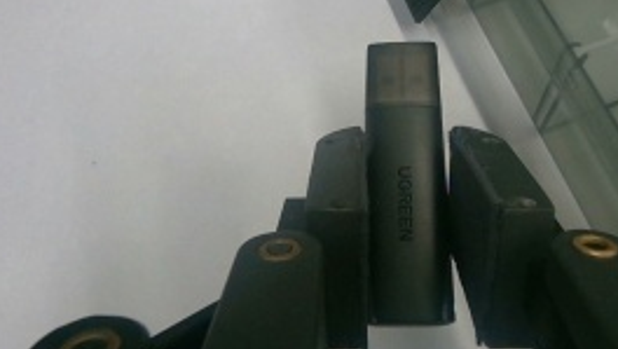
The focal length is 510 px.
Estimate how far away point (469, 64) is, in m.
0.162
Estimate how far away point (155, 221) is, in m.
0.153
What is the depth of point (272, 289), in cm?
6.5
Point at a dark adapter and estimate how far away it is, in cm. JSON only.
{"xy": [408, 244], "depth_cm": 9.4}
